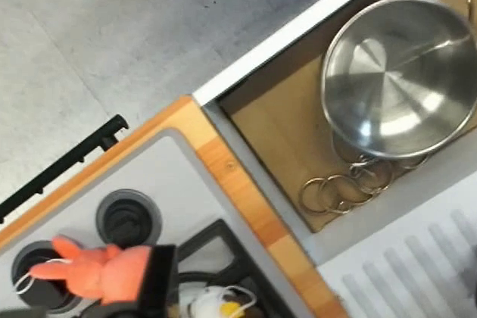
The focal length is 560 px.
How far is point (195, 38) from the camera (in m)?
0.95
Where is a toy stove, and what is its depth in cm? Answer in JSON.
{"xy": [151, 204], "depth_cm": 39.8}
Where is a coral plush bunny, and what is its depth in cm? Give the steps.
Position in the image: (100, 272)
Edge pixels: (85, 298), (91, 249)
Apparent size = sqrt((91 - 85)**2 + (298 - 249)**2) = 49 px
Actual size ~ 3.4 cm
Depth = focal length * actual size / apparent size = 560 * 3.4 / 49 = 38.9 cm
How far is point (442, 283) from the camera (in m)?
0.41
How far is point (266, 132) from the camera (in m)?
0.48
